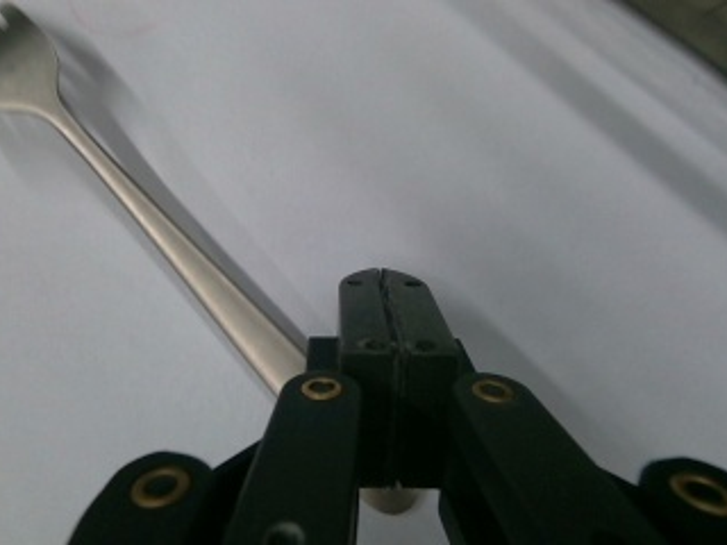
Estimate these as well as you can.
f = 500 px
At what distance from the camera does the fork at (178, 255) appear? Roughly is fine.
About 13 cm
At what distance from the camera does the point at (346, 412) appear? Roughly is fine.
About 7 cm
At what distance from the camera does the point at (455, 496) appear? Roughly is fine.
About 7 cm
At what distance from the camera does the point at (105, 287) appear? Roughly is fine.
About 13 cm
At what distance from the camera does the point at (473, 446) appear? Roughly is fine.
About 6 cm
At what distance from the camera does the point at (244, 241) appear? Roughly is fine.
About 13 cm
